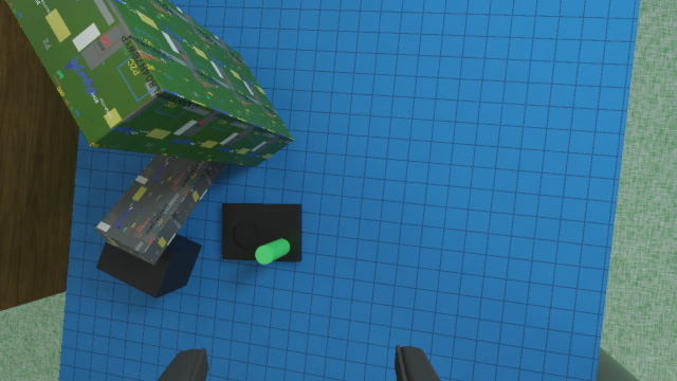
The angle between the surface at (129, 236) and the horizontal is 32°.
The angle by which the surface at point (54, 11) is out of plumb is 90°.
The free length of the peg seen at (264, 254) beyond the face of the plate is 5.0 cm.
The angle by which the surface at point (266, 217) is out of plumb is 90°.
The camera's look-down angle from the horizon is 80°.
